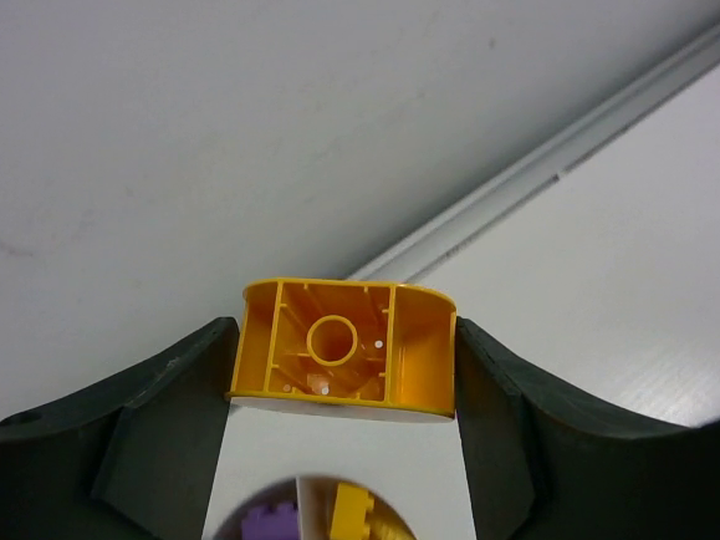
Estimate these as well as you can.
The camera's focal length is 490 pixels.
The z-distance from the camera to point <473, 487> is 0.117 m.
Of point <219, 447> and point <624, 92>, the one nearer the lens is point <219, 447>.
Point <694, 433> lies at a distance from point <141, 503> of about 0.086 m.
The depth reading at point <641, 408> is 0.372 m.
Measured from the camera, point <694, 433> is 0.042 m away.
